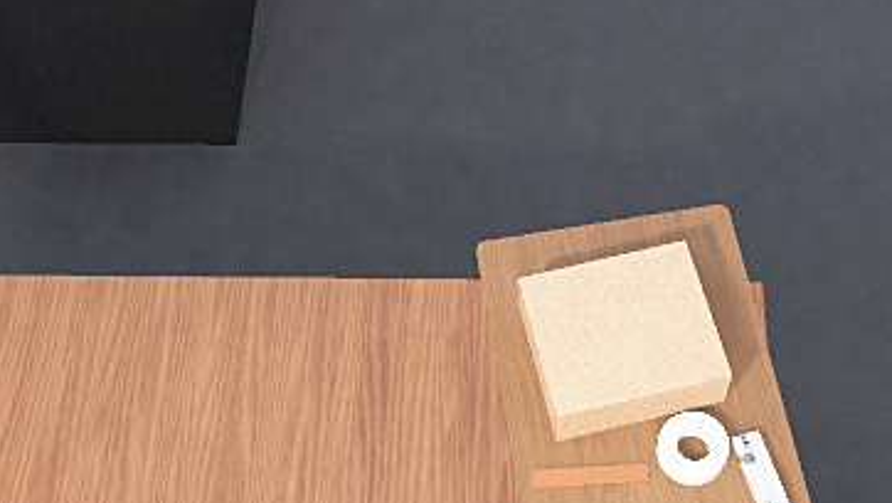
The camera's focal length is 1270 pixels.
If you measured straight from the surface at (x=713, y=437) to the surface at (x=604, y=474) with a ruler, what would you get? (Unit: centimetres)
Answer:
Approximately 10 centimeters
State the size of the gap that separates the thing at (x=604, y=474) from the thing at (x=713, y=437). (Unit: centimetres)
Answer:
Approximately 1 centimeter
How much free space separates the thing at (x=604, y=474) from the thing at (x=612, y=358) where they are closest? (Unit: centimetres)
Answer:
Approximately 3 centimeters
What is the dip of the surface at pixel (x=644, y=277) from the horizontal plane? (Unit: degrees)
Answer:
Approximately 0°
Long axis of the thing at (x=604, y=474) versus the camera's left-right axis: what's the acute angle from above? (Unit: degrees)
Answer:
Approximately 1°
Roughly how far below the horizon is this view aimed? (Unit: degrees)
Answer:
Approximately 60°
